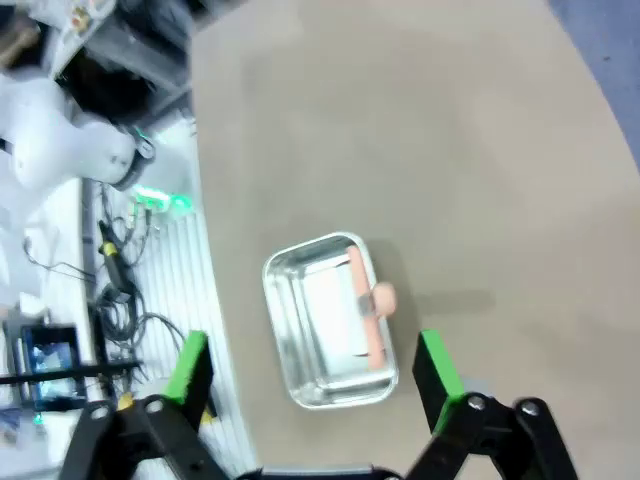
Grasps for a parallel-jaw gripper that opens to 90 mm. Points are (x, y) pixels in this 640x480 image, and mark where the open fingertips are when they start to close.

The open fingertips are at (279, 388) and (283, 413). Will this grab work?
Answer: No

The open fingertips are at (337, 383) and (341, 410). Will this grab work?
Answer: Yes

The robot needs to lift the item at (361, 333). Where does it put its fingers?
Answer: [[341, 325], [407, 349]]

